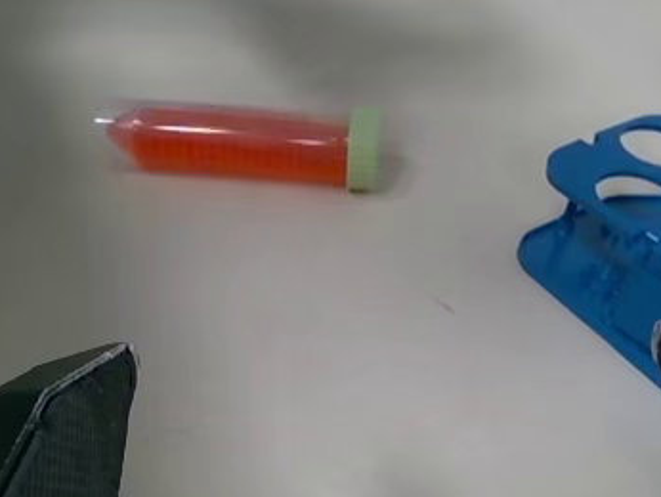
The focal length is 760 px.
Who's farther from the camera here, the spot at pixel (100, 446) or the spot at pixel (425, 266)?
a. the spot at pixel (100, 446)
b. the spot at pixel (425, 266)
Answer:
b. the spot at pixel (425, 266)
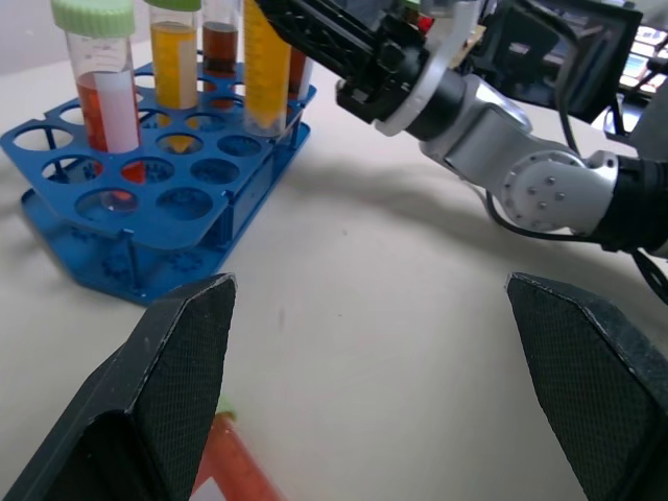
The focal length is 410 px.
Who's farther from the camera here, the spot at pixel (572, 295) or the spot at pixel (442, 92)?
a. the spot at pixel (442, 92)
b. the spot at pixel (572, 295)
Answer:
a. the spot at pixel (442, 92)
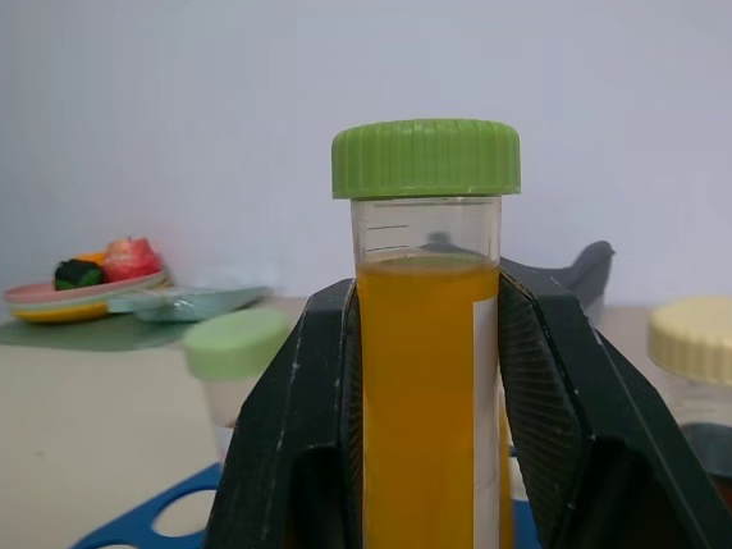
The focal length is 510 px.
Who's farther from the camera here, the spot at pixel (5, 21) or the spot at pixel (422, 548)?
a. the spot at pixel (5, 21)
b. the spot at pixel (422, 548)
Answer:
a. the spot at pixel (5, 21)
